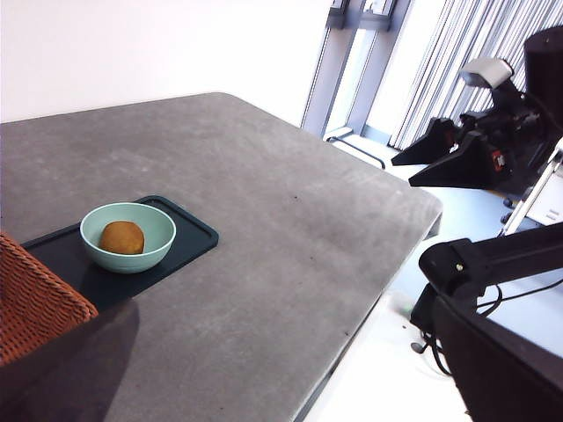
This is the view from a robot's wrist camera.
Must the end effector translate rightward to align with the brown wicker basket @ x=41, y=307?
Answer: No
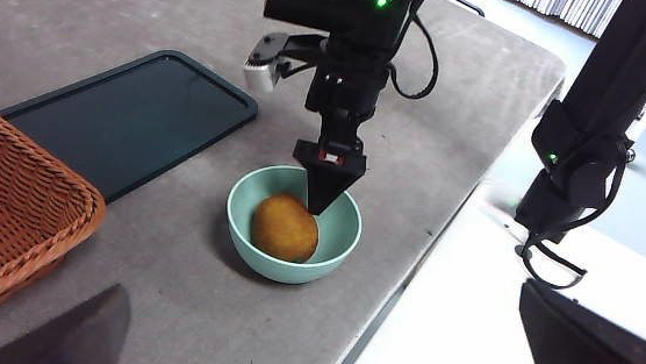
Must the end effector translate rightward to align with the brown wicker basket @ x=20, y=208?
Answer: No
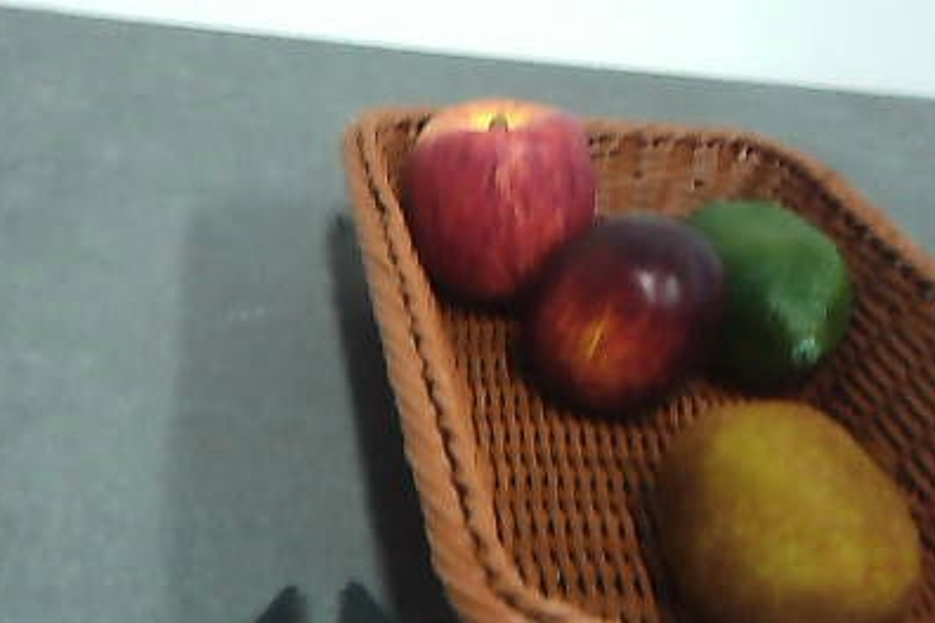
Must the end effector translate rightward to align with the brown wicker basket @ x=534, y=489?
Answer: Yes
